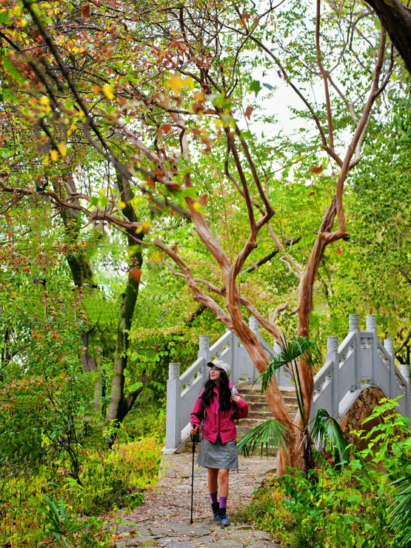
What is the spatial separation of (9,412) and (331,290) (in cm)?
2065

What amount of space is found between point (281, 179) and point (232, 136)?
14.4m

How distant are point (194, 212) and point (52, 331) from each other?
10.7 ft

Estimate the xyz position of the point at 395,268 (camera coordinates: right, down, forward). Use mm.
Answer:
(5639, -165, 18628)

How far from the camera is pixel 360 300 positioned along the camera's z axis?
70.3ft

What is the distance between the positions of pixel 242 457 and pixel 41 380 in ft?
19.3

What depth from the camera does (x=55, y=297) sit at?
10.5m

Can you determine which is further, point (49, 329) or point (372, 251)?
point (372, 251)

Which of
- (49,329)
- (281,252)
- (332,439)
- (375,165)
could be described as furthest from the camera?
(375,165)

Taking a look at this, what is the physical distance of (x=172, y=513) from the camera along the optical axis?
331 inches

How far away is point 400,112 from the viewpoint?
1452cm

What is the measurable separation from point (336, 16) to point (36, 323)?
7469 millimetres

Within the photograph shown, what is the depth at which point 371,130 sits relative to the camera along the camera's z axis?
17098mm

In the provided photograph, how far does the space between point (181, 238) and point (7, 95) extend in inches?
625

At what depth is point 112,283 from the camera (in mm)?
21141

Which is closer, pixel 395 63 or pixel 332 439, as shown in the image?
pixel 332 439

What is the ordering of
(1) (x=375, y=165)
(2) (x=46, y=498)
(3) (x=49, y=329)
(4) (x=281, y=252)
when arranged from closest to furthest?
1. (2) (x=46, y=498)
2. (3) (x=49, y=329)
3. (4) (x=281, y=252)
4. (1) (x=375, y=165)

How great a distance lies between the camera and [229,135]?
24.9 ft

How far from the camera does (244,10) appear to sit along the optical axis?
8.56m

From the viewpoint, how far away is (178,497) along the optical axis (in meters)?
9.36

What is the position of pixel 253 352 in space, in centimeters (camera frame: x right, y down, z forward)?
(72, 118, 946)

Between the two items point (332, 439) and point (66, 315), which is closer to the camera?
point (332, 439)

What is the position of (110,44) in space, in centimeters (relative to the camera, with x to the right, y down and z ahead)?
(-118, -285, 782)
